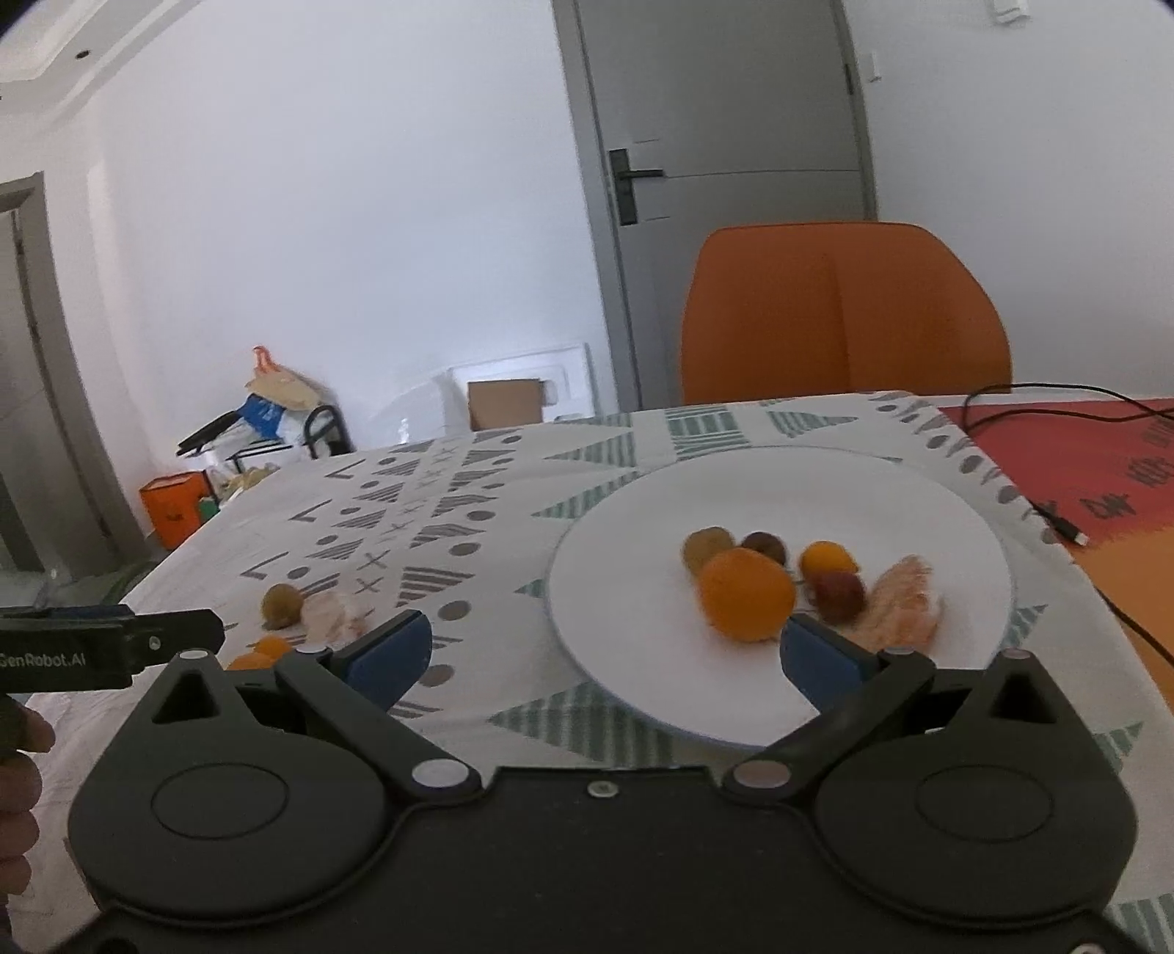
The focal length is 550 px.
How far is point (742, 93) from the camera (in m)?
1.26
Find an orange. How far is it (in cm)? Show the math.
Location: (748, 594)
Edges: (721, 633), (766, 557)
Span in the image = sqrt((766 - 721)^2 + (633 - 557)^2) = 88 px
Real span: about 3.7 cm
Depth = focal length * real span / span in the image = 550 * 3.7 / 88 = 23.1 cm
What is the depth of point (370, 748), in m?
0.06
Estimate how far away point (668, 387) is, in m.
1.69
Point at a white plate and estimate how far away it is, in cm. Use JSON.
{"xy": [621, 597], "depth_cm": 24.6}
